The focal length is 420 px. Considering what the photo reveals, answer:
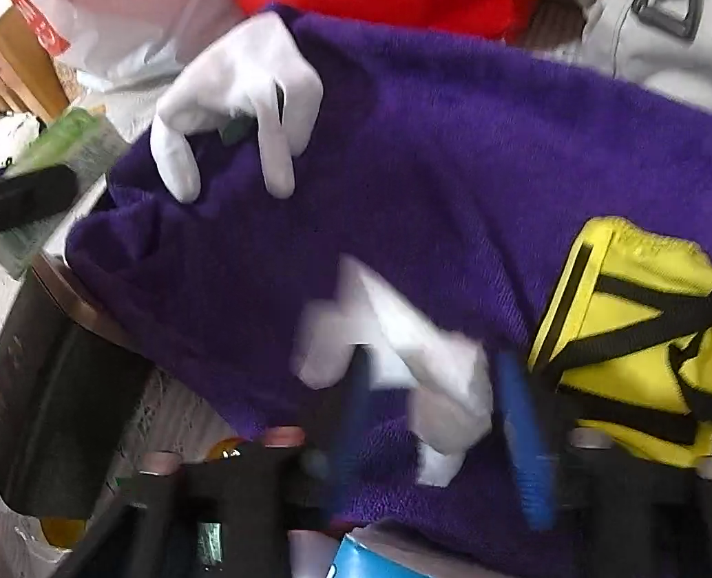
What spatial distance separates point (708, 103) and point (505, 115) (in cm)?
10.9

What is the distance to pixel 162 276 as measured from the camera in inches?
8.58

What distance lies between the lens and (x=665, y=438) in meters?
0.094

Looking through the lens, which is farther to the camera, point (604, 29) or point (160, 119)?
point (160, 119)

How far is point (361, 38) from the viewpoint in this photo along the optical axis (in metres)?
0.221

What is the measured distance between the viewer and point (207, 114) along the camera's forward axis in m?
0.217

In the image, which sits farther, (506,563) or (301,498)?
(506,563)

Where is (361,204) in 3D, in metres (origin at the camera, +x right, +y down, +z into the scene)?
(0.002, -0.041, 0.207)

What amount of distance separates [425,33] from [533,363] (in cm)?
18.3

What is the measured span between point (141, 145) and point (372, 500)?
24.1cm

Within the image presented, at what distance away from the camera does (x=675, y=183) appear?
0.151 meters

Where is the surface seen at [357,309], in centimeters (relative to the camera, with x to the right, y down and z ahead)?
(0.0, 0.8, 17.7)

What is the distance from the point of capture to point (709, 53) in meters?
0.114

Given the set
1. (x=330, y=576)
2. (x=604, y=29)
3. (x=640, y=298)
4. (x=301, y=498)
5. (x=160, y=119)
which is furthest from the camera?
(x=160, y=119)

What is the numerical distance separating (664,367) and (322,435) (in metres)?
0.105

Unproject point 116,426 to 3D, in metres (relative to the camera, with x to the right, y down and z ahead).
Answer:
(-0.130, 0.074, 0.192)

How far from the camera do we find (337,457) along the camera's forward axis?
0.261 feet

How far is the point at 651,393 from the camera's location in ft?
0.342

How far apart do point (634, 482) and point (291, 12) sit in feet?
0.983

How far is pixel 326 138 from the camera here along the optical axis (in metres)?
0.231

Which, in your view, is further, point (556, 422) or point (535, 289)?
point (535, 289)

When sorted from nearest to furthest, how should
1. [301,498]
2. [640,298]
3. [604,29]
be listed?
[301,498], [640,298], [604,29]

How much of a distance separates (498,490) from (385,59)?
0.227 m
